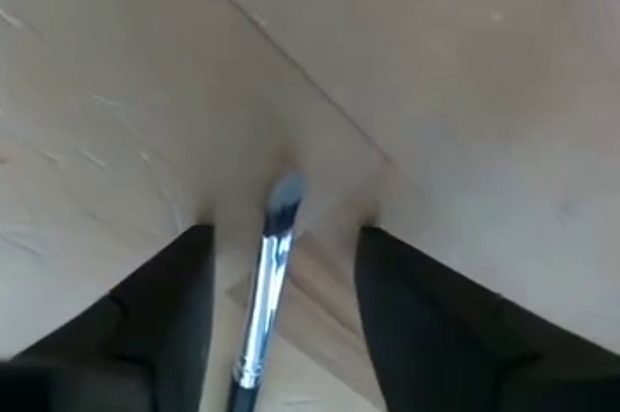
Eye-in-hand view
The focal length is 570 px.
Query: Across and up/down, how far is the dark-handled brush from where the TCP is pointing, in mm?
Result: 2 left; 2 up
